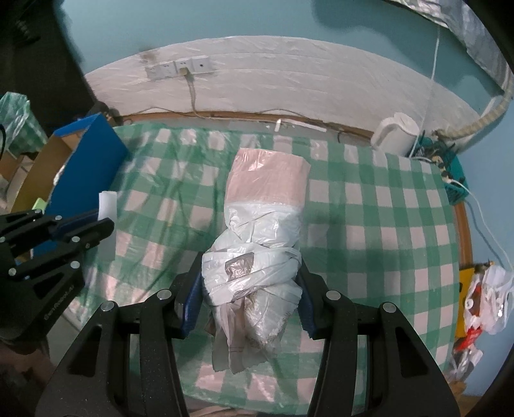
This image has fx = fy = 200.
Question: What width must the gripper clear to close on the plastic bag @ [250, 267]? Answer in centimetres. Reply in plain English.
Answer: 4.7 centimeters wide.

Question: Which is closer to where the photo was taken from, the plastic bag @ [250, 267] or the green-and-white checked plastic cloth @ [379, 230]? Reply in plain English.
Answer: The plastic bag is closer.

Question: What distance separates the plastic bag @ [250, 267] from the blue-rimmed cardboard box @ [86, 147]? Answer in centimetres. Reply in plain English.
Answer: Just about 32.9 centimeters.

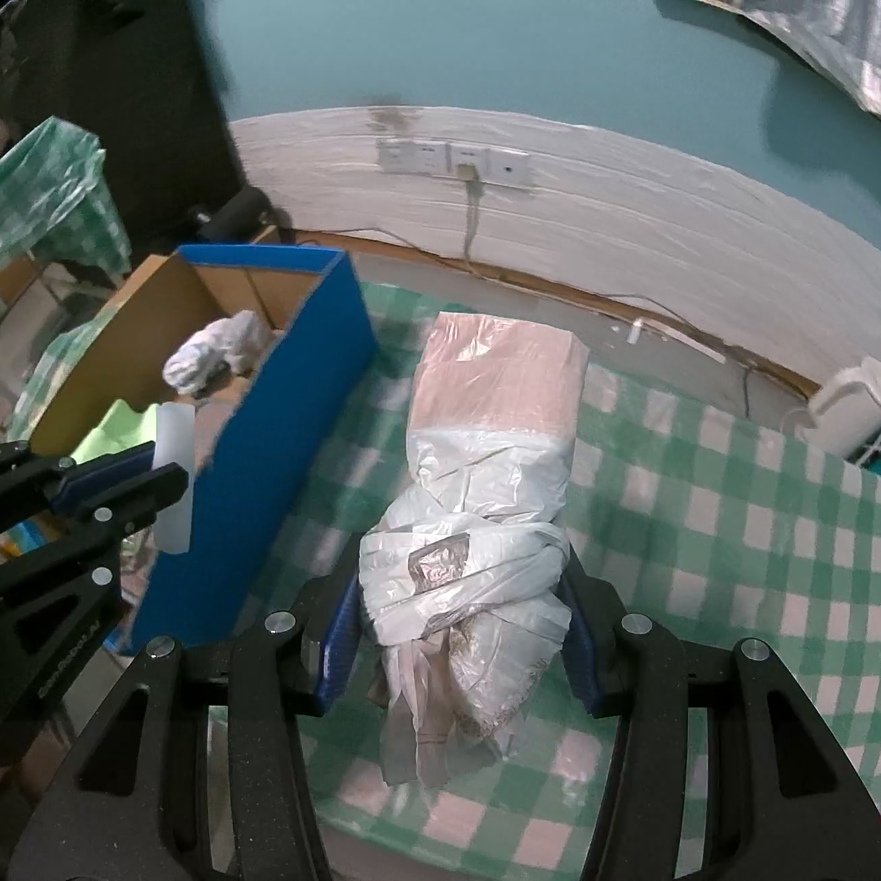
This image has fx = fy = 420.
Question: Which is closer to where the photo was taken from, the blue-rimmed cardboard box or the green-and-white checked cloth @ [726, 530]? Reply in plain English.
Answer: The blue-rimmed cardboard box is closer.

Question: What distance separates the green-and-white checked cloth @ [726, 530] from the blue-rimmed cardboard box @ [251, 475]? Answer in centimetres. Reply in plain English.
Answer: Just about 35.0 centimeters.

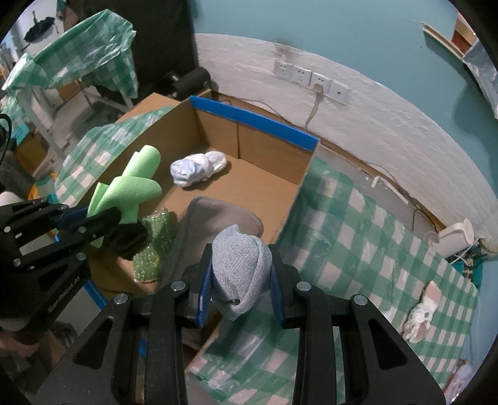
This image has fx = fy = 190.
Question: Which is closer to where the photo was taken from, the green-and-white checked cloth @ [343, 242] or the grey knitted sock? Reply in plain English.
Answer: The grey knitted sock is closer.

Question: What distance separates the green-and-white checked cloth @ [343, 242] from the grey knitted sock @ [241, 258]? Answer in centimetres. Reply in plain English.
Answer: Just about 22.0 centimeters.

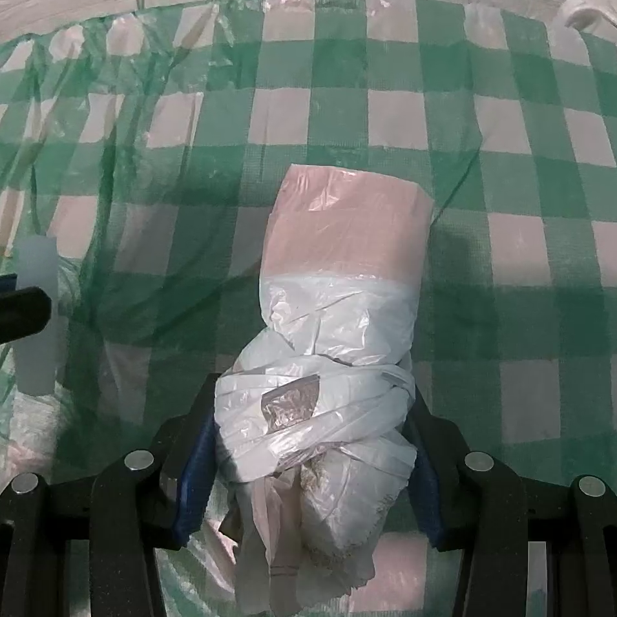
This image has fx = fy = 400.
Question: Which is closer to where the photo was taken from, the plastic bag @ [313, 404] or the green-and-white checked plastic cloth @ [603, 314]? Reply in plain English.
Answer: The plastic bag is closer.

Question: What distance separates the green-and-white checked plastic cloth @ [603, 314] from the plastic bag @ [313, 404]? Answer in centimetres. Reply in plain English.
Answer: Just about 15.4 centimeters.

